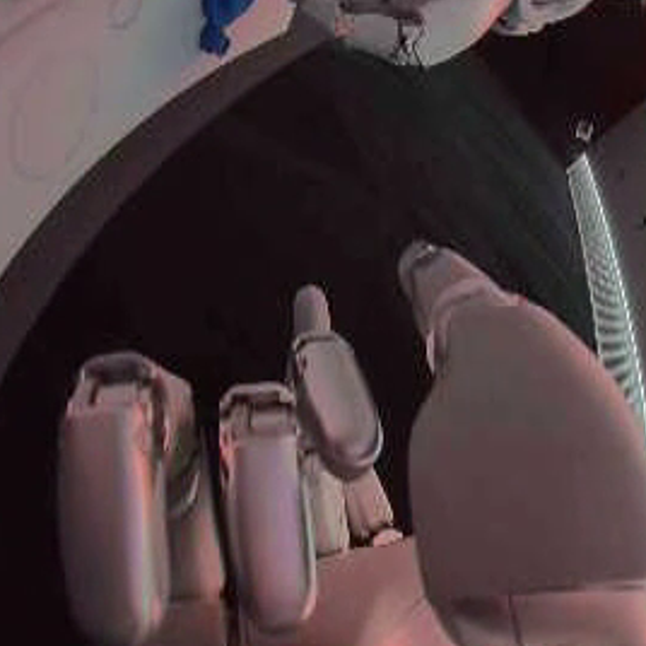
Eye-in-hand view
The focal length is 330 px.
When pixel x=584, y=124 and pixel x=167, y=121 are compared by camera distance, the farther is pixel x=584, y=124.
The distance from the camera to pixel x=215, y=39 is 23.4 centimetres.
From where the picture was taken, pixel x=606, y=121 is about 220.1 centimetres away.
